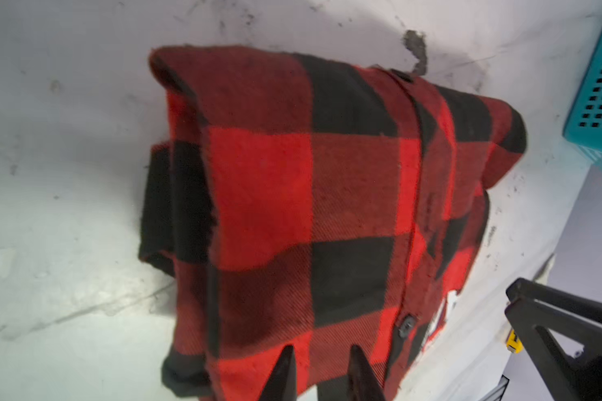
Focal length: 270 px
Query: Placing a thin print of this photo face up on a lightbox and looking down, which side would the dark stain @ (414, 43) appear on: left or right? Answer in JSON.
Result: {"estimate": "right"}
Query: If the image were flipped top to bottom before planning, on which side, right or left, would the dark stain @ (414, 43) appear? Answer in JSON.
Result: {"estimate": "right"}
